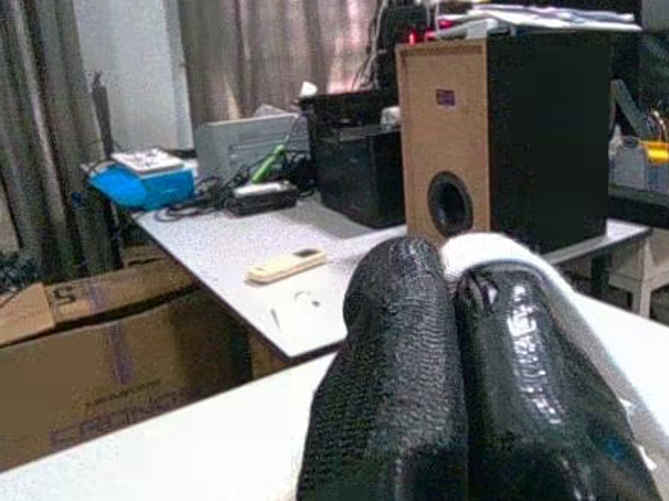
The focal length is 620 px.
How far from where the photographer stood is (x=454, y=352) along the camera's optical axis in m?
0.069

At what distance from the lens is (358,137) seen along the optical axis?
112.0 cm

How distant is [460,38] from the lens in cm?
90.9

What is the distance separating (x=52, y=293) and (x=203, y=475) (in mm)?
1145

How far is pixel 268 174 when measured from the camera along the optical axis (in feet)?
4.775

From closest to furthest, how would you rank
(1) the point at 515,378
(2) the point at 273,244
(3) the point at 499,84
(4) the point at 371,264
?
(1) the point at 515,378 → (4) the point at 371,264 → (3) the point at 499,84 → (2) the point at 273,244

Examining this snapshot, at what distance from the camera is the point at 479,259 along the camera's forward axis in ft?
0.267

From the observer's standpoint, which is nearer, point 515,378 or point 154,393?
point 515,378

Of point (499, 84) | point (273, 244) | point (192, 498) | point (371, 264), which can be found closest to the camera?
point (371, 264)

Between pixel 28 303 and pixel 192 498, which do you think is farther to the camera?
pixel 28 303

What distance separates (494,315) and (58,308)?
4.986 ft

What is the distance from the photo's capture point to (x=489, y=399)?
6.3 cm

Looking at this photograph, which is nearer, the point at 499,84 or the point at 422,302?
the point at 422,302

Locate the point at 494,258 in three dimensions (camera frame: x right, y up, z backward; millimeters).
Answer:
(21, -1, -81)

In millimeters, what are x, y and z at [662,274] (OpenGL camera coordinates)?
(596, -45, -1078)

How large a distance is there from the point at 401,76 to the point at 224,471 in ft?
2.271

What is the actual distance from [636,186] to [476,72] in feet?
1.479

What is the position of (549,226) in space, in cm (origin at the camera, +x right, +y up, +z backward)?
(33.3, 3.8, -93.0)

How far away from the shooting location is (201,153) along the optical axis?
156.6 centimetres

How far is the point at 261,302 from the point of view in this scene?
890 millimetres

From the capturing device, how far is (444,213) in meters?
0.986

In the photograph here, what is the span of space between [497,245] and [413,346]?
0.081 ft

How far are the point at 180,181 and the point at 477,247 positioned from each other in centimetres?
141.0
